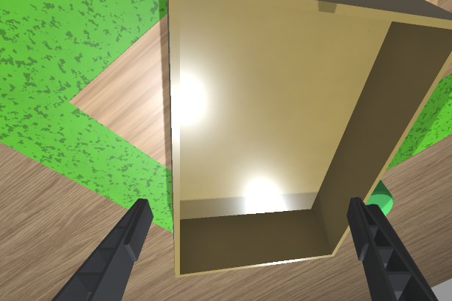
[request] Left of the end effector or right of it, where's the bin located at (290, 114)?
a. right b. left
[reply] a.
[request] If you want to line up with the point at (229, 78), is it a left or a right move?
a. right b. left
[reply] b.
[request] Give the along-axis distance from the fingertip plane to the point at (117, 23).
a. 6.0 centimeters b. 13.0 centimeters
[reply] b.
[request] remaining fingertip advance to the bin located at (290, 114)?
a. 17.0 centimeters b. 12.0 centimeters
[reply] a.
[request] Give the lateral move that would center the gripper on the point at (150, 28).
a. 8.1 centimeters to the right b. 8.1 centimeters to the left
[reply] b.
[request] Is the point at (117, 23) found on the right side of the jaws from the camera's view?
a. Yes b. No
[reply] b.
